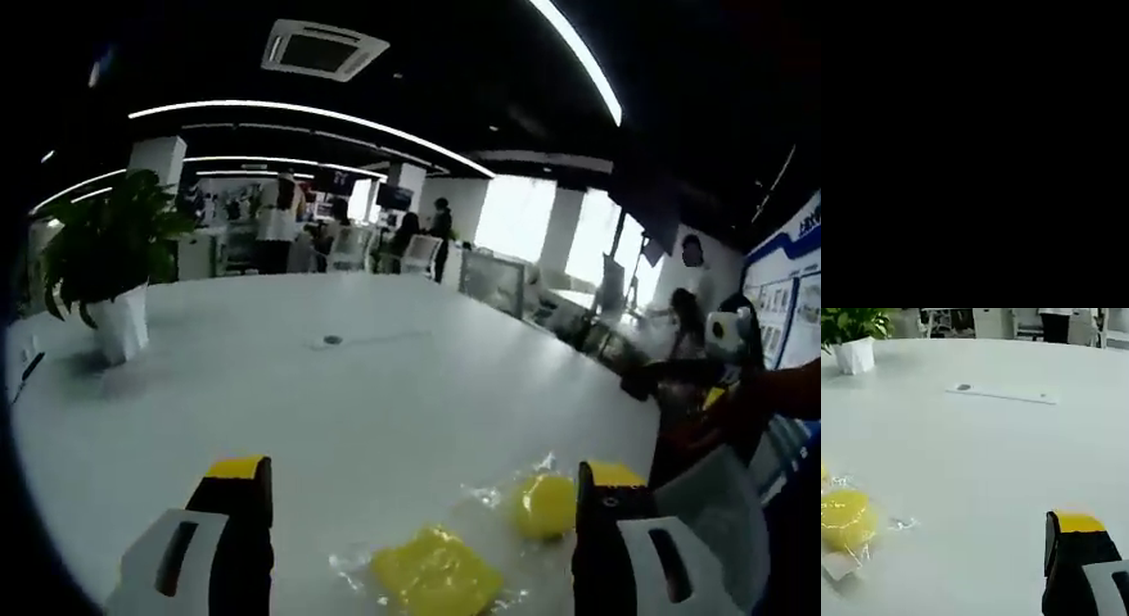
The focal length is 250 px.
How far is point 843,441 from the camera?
445 mm

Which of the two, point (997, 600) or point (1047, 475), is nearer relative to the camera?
point (997, 600)

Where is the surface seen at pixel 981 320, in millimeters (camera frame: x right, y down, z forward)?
(176, -1807, 2875)

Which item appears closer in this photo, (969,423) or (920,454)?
(920,454)

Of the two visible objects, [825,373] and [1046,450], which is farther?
[825,373]

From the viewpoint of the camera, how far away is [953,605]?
0.23 m

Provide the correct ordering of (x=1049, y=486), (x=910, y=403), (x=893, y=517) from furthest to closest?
(x=910, y=403) > (x=1049, y=486) > (x=893, y=517)

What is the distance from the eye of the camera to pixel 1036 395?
585 mm

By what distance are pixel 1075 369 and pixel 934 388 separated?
0.46m

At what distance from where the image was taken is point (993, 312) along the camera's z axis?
2.76 metres

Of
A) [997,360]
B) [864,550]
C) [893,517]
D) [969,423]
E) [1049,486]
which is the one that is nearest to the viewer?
[864,550]

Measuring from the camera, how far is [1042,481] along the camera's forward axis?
367mm

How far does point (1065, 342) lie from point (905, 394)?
2472 mm

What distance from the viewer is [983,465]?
0.40 metres

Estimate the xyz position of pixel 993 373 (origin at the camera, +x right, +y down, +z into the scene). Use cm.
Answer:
(6.2, -25.9, 71.1)

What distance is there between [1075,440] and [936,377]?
45.4cm

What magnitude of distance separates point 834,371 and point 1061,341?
243.4cm

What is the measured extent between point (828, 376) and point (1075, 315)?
278.4cm

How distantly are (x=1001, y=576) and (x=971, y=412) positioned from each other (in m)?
0.37

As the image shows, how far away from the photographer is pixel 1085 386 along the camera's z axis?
622mm

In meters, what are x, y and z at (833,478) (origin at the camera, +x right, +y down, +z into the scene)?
(-0.229, 0.035, 0.363)

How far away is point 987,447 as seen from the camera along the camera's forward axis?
43.5 cm

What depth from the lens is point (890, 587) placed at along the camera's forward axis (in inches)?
9.31
